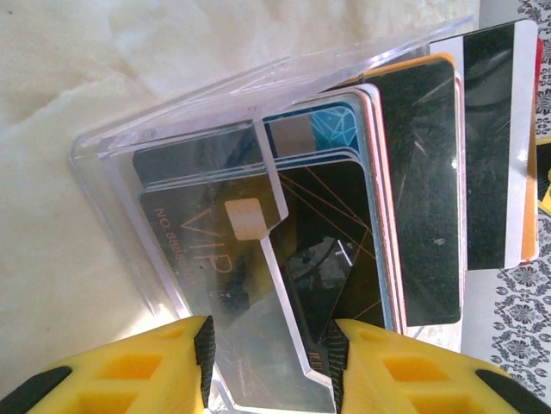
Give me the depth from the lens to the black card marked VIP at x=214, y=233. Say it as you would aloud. eight centimetres
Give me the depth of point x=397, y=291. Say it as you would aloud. nine centimetres
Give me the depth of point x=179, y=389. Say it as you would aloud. six centimetres
